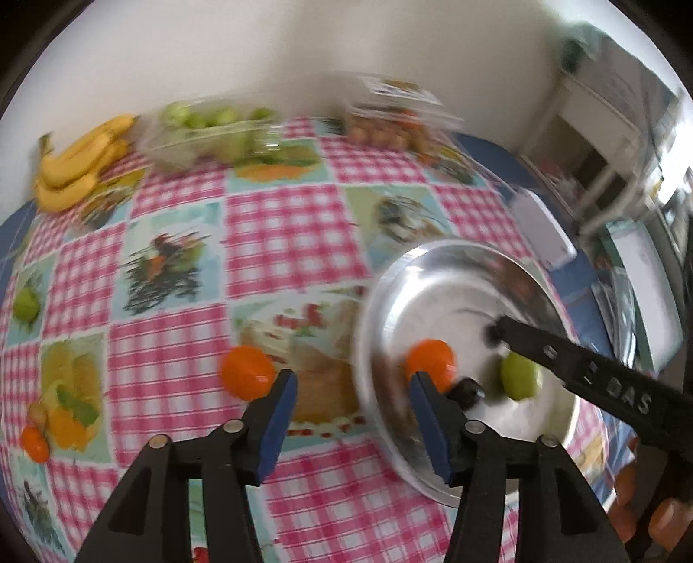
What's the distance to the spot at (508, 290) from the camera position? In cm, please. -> The camera is 24.8 cm from the spot at (508, 290).
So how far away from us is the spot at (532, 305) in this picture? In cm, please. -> Roughly 23.8 cm.
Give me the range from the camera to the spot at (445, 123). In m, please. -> 0.287 m.
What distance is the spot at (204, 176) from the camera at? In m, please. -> I'd say 0.252 m.
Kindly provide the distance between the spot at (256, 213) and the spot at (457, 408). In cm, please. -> I'd say 23.9 cm.
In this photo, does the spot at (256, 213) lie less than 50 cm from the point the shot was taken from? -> Yep
